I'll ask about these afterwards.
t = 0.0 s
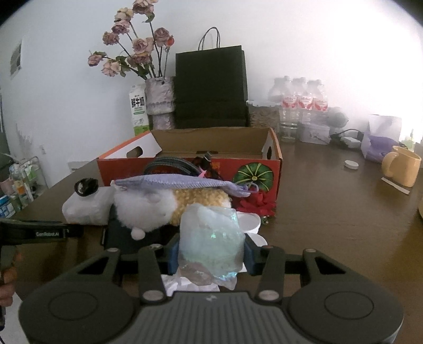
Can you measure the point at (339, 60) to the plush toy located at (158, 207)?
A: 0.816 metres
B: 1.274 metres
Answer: A
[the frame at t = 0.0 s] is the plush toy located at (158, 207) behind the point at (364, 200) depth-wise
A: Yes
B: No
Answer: B
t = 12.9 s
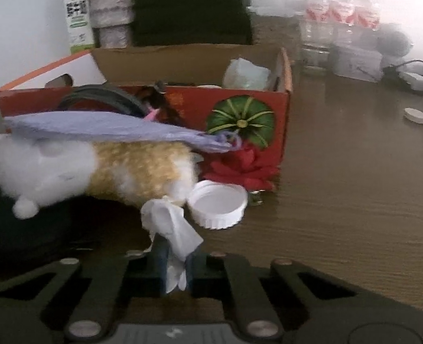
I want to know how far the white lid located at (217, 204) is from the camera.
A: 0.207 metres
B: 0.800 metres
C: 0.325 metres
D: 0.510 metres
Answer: A
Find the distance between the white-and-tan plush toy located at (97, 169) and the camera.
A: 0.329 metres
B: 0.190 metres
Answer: B
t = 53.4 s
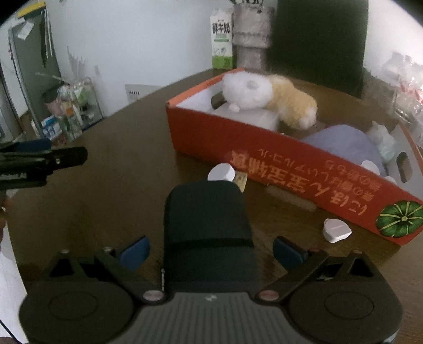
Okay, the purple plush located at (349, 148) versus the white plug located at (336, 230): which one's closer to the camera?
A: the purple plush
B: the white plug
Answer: B
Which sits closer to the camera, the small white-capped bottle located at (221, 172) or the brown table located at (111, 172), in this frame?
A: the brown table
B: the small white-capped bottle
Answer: B
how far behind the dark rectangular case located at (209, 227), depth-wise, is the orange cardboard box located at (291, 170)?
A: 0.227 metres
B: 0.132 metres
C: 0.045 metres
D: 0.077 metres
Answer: C
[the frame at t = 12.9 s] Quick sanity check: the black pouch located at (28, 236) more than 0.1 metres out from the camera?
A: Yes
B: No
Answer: A
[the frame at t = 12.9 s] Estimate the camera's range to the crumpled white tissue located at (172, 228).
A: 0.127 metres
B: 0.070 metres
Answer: A
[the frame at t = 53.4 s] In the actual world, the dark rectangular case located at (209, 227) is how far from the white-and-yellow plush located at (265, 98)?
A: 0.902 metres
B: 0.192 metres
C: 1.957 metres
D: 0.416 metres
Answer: B
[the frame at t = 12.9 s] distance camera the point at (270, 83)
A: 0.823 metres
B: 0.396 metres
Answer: B
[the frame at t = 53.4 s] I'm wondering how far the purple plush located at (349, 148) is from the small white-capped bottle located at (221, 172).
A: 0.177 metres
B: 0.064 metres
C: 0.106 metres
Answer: A
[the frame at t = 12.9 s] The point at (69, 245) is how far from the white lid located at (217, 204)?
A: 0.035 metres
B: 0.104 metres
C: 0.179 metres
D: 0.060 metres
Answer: B
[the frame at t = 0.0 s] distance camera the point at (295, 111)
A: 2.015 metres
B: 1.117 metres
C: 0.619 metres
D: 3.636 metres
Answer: C
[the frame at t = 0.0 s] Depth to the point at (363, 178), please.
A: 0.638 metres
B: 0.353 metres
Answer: B
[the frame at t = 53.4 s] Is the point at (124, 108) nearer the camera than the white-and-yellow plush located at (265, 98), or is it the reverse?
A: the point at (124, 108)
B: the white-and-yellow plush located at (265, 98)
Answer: B
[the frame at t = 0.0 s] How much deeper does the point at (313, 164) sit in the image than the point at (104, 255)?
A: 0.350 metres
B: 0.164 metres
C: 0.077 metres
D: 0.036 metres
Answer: A
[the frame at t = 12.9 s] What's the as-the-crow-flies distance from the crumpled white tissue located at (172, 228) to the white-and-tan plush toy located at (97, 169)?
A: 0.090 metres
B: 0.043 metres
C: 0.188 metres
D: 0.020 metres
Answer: A
